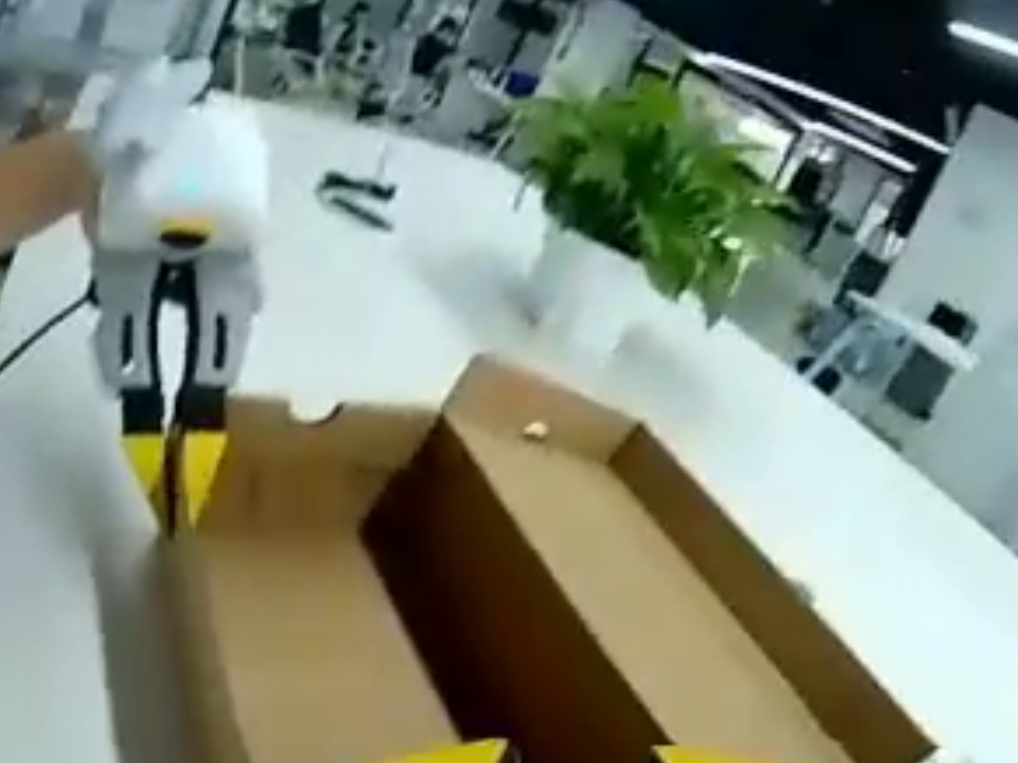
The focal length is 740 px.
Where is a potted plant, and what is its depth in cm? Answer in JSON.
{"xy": [655, 201], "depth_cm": 77.7}
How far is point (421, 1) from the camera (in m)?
5.084
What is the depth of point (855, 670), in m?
0.366
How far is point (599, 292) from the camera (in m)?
0.856
